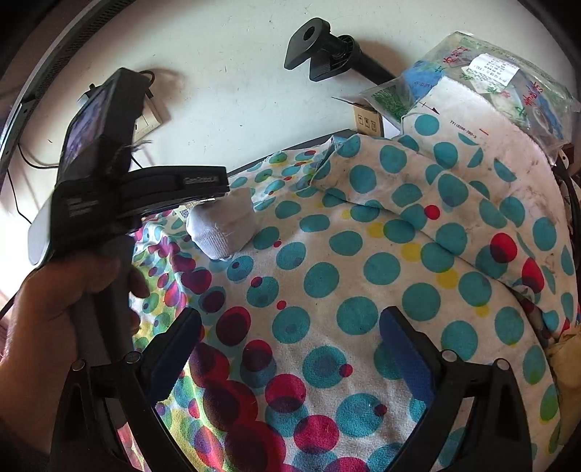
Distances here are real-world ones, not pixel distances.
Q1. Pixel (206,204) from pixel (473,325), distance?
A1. 7.8 inches

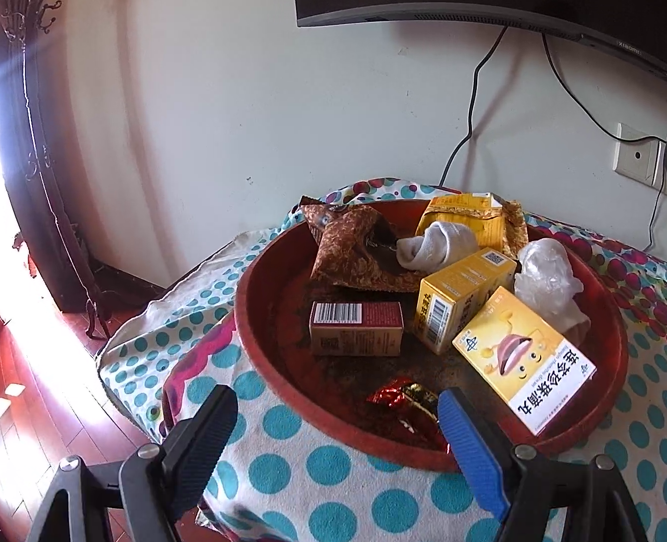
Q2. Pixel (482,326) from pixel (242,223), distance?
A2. 28.5 inches

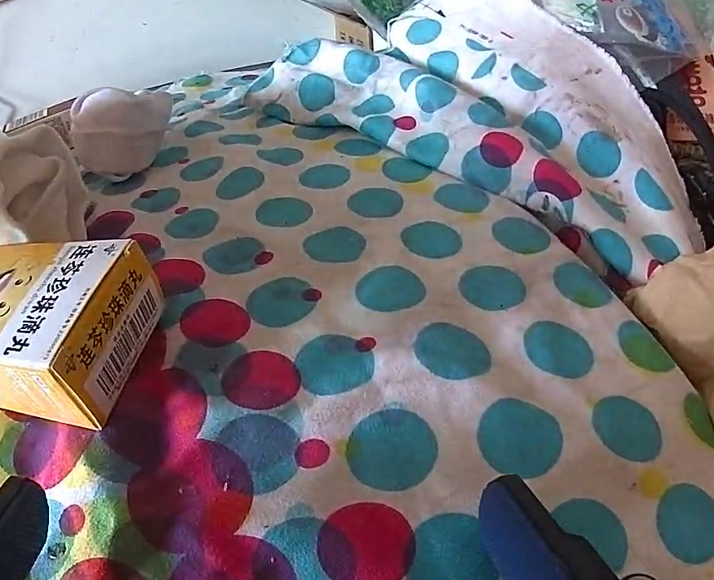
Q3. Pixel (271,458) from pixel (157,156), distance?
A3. 8.4 inches

